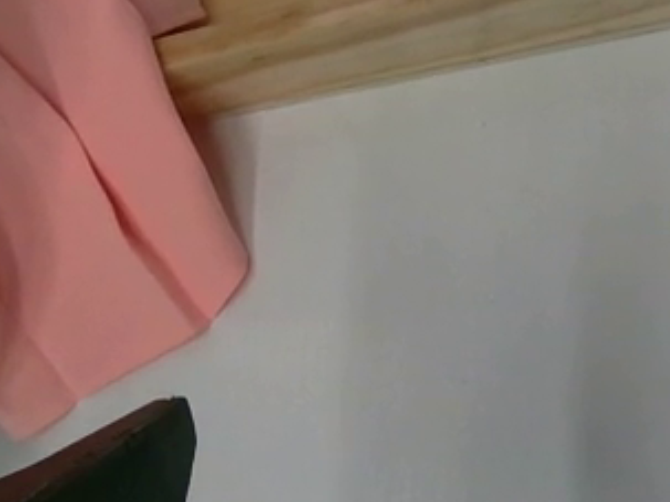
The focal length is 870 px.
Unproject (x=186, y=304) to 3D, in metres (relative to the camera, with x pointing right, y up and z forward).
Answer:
(-0.069, -0.022, 0.402)

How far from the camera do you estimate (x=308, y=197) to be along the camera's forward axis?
1.313ft

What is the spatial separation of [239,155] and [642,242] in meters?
0.199

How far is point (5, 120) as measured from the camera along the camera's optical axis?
1.229 ft

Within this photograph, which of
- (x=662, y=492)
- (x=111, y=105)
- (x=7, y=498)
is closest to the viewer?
(x=7, y=498)

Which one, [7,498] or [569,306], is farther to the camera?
[569,306]

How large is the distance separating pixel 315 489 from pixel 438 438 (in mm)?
61

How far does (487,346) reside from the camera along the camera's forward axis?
339 millimetres

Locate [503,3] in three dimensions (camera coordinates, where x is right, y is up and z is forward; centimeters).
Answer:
(6.3, 9.6, 32.6)

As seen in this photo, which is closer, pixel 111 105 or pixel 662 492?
pixel 662 492

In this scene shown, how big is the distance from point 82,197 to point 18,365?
89mm

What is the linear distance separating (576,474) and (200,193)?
0.206 meters

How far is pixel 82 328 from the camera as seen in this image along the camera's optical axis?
16.03 inches

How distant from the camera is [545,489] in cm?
31.3

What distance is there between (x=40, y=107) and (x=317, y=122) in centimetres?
11.8

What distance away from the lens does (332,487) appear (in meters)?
0.357

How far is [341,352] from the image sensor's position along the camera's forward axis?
0.371 m

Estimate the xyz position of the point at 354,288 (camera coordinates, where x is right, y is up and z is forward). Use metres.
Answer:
(0.008, -0.013, 0.376)

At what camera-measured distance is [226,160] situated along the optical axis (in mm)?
426

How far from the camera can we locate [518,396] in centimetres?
32.8

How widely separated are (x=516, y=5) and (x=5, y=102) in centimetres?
21.3

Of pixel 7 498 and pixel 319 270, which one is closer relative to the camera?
pixel 7 498

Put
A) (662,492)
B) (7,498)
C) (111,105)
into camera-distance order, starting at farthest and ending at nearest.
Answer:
(111,105) > (662,492) > (7,498)
